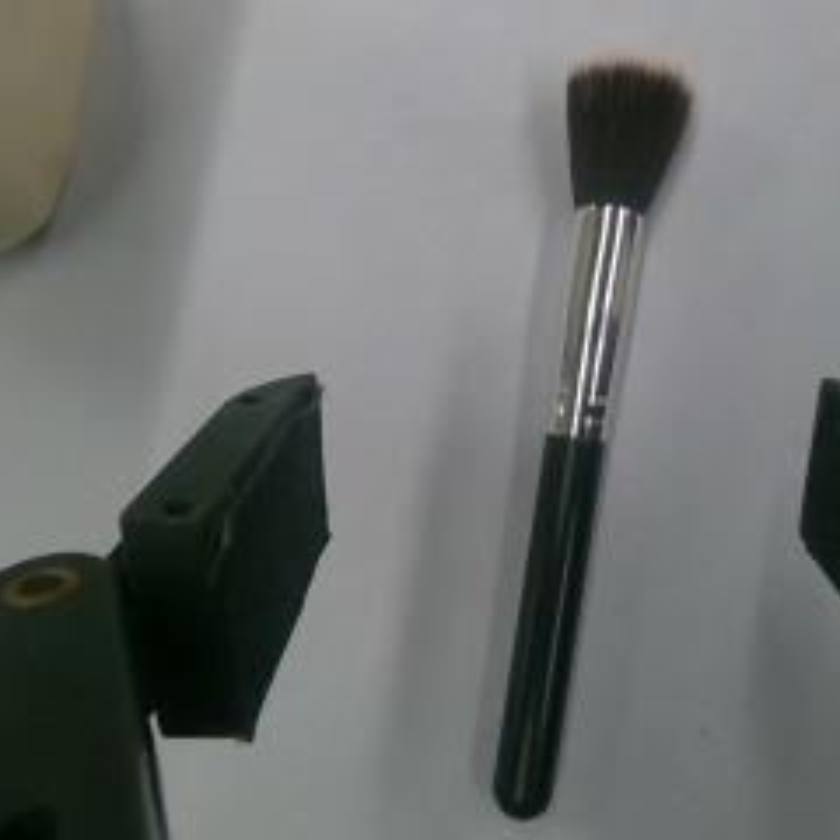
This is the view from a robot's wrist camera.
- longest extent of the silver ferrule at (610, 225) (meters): 0.047
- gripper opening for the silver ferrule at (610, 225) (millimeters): 13
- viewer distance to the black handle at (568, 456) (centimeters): 14.8
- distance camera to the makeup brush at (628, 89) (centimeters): 14.8
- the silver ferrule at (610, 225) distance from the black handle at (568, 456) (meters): 0.047
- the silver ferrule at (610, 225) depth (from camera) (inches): 6.0
